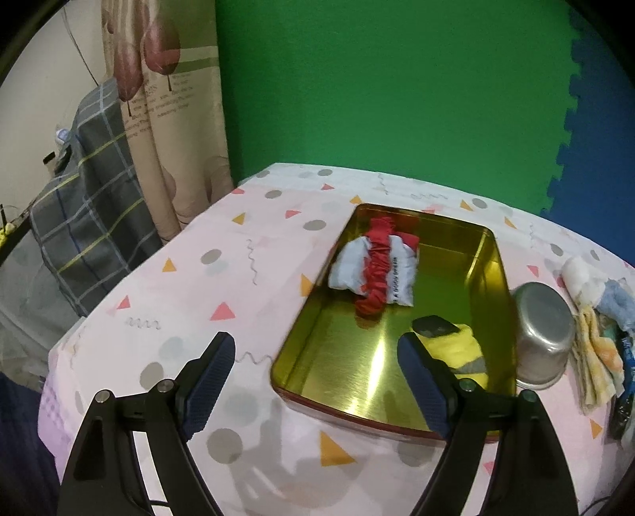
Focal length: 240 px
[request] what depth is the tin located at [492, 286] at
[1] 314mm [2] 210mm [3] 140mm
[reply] 2
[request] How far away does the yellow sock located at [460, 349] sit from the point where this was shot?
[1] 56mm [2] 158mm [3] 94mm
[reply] 2
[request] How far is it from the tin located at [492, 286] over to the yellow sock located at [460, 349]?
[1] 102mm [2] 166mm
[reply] 1
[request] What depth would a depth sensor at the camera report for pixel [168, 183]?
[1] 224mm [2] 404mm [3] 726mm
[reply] 2
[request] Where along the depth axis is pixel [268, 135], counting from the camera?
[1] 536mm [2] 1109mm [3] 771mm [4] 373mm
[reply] 1
